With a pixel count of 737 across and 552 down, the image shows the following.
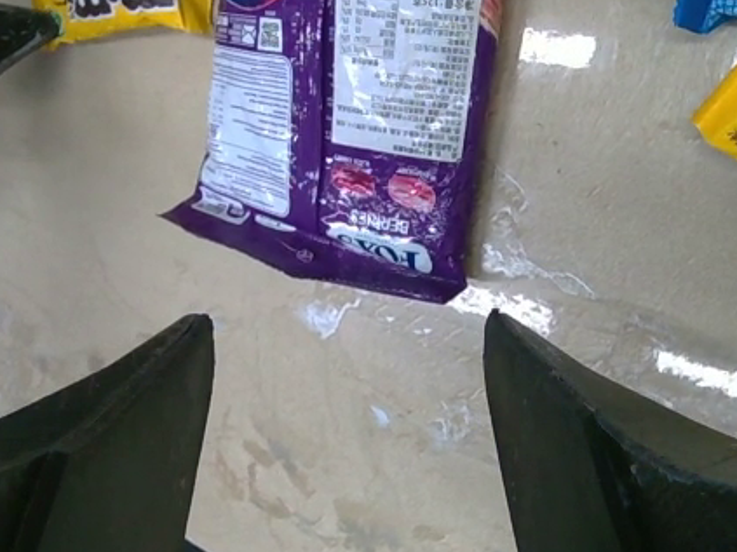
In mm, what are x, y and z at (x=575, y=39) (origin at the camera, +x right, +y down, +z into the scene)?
(67, -77, 219)

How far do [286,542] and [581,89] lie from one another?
0.769ft

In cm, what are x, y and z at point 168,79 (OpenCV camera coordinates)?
(-9.6, -9.5, 32.2)

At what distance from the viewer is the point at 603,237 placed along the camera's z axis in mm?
224

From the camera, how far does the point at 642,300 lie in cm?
22.0

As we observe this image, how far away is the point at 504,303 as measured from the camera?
24.6cm

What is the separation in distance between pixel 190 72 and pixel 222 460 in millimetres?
187

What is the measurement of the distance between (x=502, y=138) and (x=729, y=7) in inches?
3.09

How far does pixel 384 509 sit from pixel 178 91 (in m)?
0.210

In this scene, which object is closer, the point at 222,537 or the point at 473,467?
the point at 473,467

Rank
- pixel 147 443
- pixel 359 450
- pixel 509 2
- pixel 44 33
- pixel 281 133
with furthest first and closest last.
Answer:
pixel 44 33 → pixel 359 450 → pixel 281 133 → pixel 509 2 → pixel 147 443

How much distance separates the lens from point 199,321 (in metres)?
0.141

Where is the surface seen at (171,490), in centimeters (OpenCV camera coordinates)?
(-3.3, 3.6, 11.7)

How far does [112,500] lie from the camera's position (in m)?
0.089

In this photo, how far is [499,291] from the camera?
24.6cm

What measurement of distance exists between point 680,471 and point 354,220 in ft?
0.634

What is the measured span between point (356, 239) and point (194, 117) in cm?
11.6

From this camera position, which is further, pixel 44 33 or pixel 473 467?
pixel 44 33

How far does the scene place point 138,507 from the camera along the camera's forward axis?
10.0cm

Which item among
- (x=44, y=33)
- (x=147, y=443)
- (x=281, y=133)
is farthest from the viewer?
(x=44, y=33)

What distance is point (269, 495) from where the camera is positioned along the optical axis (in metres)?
0.323

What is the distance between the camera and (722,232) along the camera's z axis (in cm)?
20.5

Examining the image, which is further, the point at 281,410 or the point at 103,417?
the point at 281,410
